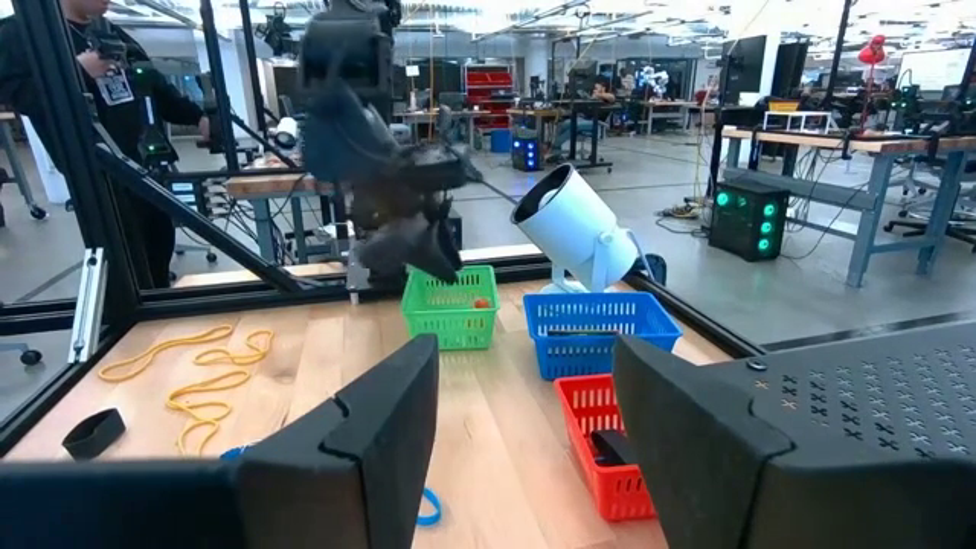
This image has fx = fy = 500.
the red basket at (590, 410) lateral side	Right.
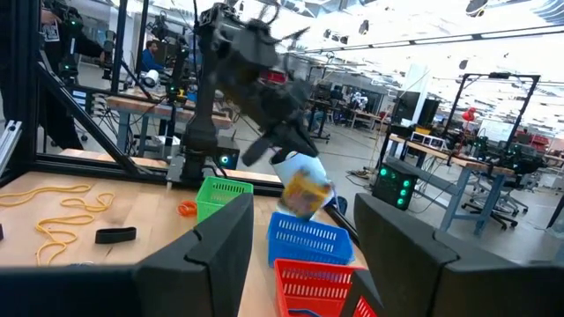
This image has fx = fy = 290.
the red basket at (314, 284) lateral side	Right.
